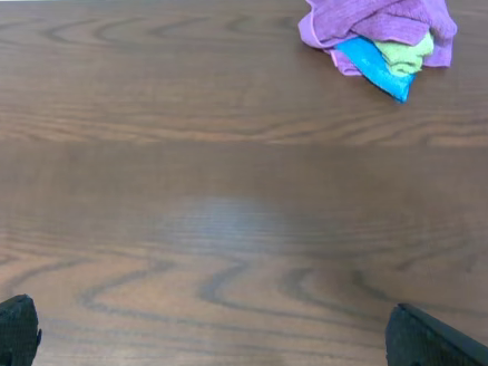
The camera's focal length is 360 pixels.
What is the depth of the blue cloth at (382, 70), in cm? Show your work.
Real size ≈ 12.1 cm
Endpoints: (345, 41), (408, 91)
Size in the image = √((408 − 345)² + (91 − 41)²) = 80 px
Distance = focal length × real size / size in the image = 360 × 12.1 / 80 = 54.5 cm
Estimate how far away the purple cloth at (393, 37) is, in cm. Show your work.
Real size ≈ 21.6 cm
Endpoints: (301, 37), (452, 37)
Size in the image = 452 − 301 = 151 px
Distance = focal length × real size / size in the image = 360 × 21.6 / 151 = 51.5 cm
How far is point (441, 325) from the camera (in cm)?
7.9
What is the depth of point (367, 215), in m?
0.446
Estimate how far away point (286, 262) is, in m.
0.422
